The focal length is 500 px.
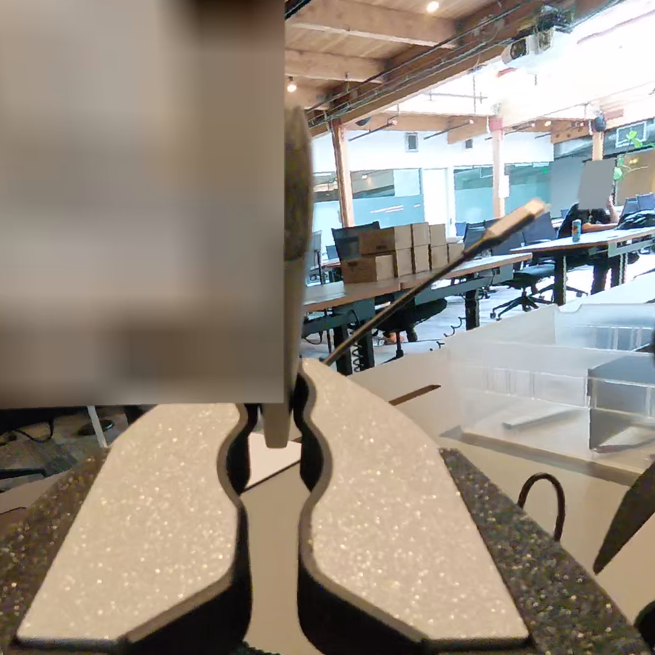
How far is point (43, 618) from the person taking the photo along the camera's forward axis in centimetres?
5.6

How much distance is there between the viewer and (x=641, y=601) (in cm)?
18.7

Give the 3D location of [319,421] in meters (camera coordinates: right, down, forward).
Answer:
(-0.002, 0.020, 0.100)

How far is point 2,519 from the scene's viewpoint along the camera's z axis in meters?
0.44

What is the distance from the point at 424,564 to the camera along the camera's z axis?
0.07 m

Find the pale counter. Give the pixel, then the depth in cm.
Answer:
[513, 465], 45.1 cm

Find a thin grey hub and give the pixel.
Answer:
[297,227]

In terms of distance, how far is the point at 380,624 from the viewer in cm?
6.0

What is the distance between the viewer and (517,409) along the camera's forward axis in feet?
1.61

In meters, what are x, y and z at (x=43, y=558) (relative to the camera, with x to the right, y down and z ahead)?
(-0.041, 0.034, 0.064)

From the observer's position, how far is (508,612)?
63 millimetres

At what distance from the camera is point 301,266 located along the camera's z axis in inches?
3.25
